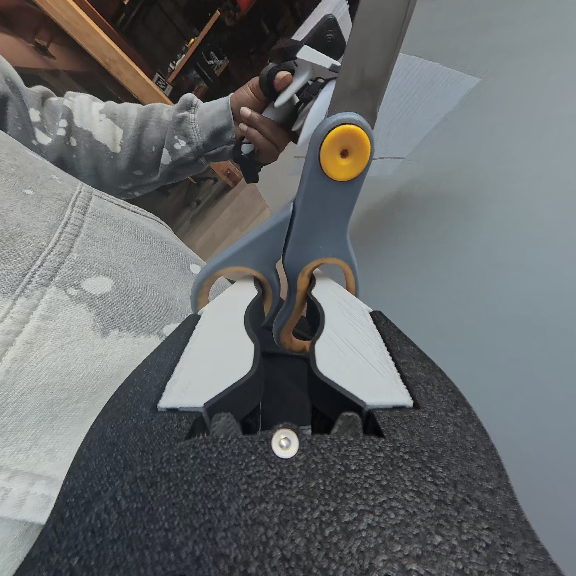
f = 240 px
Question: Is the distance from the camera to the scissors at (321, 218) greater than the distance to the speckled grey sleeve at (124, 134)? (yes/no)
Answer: no

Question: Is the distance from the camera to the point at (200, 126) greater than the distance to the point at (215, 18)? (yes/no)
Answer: no

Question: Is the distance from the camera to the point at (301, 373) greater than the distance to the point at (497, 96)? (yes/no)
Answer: no

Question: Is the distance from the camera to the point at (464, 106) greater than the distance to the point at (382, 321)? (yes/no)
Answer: yes

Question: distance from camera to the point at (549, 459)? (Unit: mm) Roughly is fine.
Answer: around 174 millimetres

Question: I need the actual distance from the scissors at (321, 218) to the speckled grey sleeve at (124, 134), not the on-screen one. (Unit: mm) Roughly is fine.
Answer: around 364 millimetres

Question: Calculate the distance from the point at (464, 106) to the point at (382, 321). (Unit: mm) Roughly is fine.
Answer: around 450 millimetres

